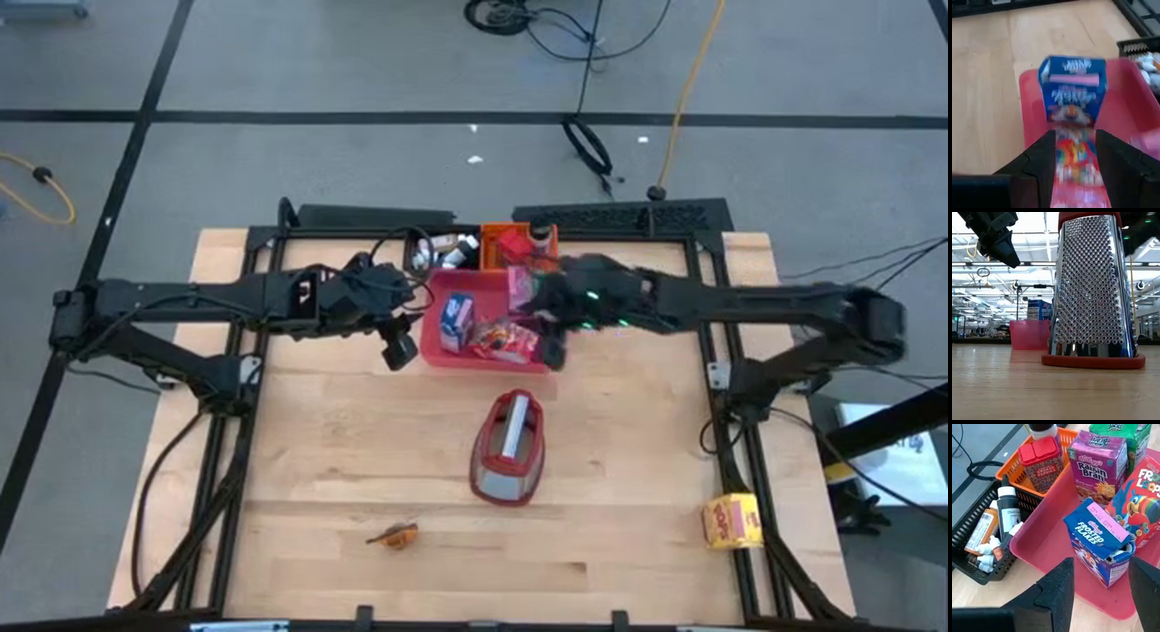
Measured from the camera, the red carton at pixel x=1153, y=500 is 26 centimeters away.
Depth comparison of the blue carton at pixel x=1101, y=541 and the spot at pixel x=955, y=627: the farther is the blue carton at pixel x=1101, y=541.
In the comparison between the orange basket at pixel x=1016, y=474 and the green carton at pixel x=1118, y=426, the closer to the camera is the green carton.
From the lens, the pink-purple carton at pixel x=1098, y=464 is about 27 centimeters away.
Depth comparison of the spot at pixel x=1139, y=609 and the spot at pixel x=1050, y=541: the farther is the spot at pixel x=1050, y=541.
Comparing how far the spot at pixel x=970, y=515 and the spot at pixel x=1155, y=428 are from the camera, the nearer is the spot at pixel x=970, y=515.
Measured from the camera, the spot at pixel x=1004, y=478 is 35 centimeters away.
